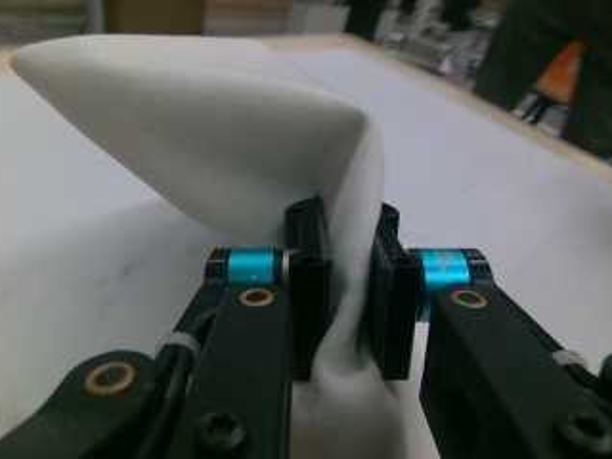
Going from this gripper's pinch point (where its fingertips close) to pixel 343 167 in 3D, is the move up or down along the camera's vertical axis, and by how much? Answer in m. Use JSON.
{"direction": "up", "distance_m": 0.021}

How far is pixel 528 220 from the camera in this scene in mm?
312

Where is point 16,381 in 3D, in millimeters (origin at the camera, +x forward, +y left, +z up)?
(138, 98, -51)

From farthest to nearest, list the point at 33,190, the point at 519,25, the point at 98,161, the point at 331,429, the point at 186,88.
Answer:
1. the point at 519,25
2. the point at 98,161
3. the point at 33,190
4. the point at 186,88
5. the point at 331,429

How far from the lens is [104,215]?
0.21m

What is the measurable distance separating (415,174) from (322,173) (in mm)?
204

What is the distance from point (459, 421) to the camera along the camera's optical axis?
69mm

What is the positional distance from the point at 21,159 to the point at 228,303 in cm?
21.3

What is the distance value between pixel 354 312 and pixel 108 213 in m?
0.16

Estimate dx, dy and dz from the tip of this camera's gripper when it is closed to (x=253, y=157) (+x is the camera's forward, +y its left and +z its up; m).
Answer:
(0.022, 0.025, 0.025)

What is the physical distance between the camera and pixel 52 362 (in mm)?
146

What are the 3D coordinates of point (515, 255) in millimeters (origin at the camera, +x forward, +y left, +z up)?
(273, -137, -17)

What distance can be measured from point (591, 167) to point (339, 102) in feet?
1.44

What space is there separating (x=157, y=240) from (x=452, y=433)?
167 mm

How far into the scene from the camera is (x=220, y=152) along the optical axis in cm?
13.2

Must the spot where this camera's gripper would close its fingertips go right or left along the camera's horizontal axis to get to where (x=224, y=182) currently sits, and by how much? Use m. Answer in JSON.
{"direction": "left", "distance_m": 0.037}

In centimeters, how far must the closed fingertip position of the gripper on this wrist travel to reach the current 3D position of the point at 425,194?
20.9

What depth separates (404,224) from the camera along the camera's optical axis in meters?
0.27

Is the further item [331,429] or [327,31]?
[327,31]

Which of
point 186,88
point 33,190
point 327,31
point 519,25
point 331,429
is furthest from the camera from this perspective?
point 327,31

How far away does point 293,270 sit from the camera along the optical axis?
87 mm

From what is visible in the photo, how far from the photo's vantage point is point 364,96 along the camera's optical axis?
425 millimetres

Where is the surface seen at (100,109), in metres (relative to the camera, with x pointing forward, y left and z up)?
(0.113, 0.057, 0.033)

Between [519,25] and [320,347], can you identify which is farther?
[519,25]

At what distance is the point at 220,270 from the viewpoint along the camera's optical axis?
9.0cm
